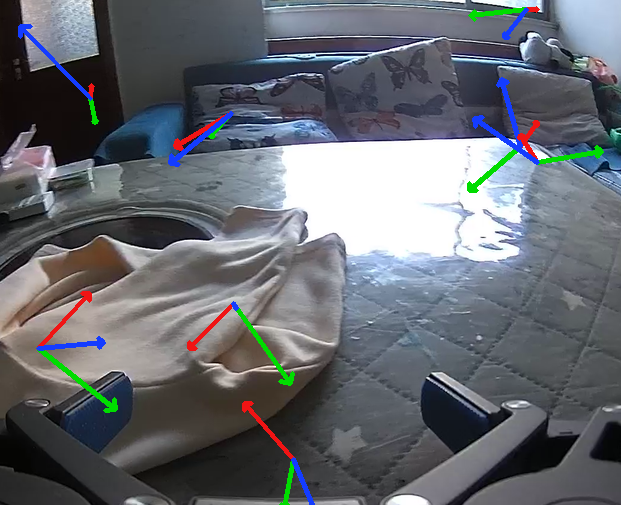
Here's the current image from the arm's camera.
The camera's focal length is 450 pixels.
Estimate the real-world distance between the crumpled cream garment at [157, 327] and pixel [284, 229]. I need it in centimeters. ~15.5 cm
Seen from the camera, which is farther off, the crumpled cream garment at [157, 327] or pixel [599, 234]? pixel [599, 234]
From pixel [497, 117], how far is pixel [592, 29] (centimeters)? ~119.5 cm
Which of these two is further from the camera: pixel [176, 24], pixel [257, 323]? pixel [176, 24]
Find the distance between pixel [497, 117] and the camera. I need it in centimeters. ~207.6 cm
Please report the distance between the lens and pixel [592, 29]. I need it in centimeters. ~221.8 cm
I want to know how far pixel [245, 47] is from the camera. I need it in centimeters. ~204.2 cm
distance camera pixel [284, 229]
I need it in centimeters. ~37.4 cm
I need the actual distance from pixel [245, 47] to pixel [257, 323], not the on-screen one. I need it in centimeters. ~208.3 cm
